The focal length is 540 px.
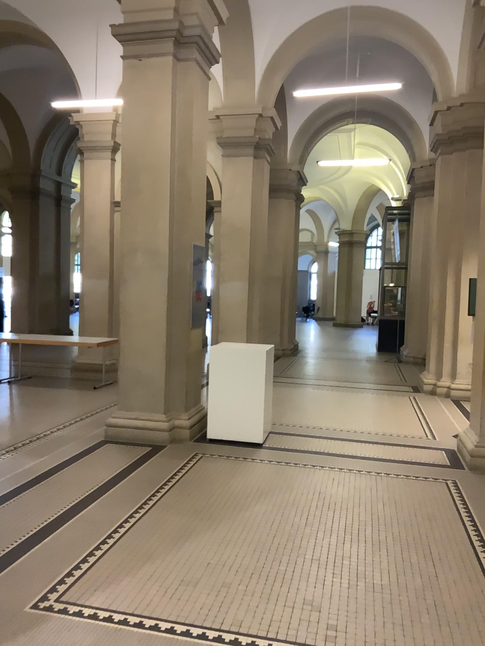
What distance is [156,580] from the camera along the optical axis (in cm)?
291

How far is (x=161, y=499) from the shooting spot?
4027 mm

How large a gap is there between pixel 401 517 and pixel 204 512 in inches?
54.8

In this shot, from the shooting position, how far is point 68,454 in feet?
16.3

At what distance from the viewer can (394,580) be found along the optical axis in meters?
2.99

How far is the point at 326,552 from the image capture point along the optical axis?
3.27 meters

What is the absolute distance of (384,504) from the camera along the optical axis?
13.3 feet

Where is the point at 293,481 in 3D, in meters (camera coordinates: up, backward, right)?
(-1.38, -4.48, 0.43)

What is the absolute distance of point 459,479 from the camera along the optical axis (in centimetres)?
462

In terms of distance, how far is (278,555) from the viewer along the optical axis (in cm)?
322

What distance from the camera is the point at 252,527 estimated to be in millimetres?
3596

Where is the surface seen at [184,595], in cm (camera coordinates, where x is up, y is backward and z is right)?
(-143, -277, -29)

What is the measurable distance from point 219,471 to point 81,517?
1.37 metres

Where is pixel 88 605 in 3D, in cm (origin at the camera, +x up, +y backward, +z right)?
(-142, -266, -75)
